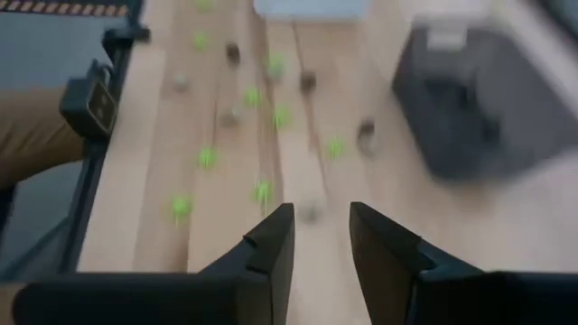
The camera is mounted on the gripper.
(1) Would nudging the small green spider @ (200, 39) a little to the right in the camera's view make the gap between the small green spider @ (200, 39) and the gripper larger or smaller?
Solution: smaller
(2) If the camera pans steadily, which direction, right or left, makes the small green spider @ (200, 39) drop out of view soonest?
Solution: right
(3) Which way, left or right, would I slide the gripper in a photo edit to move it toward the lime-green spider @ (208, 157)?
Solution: left
